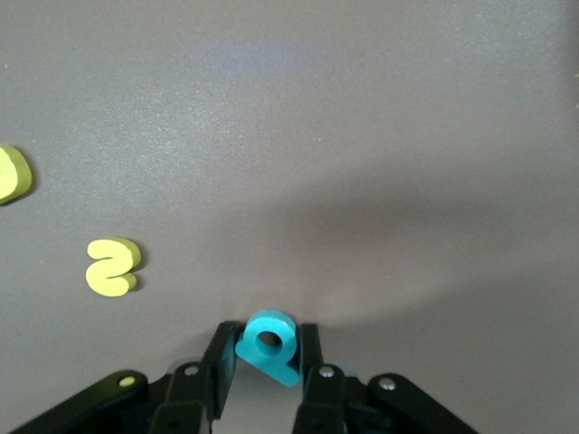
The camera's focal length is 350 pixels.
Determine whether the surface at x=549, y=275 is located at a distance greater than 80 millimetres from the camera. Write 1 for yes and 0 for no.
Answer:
1
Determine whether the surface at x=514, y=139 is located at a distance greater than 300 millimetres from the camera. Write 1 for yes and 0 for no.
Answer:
0
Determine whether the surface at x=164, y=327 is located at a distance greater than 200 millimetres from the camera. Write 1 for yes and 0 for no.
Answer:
0
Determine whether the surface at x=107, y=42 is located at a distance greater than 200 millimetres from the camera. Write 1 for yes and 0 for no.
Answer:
0
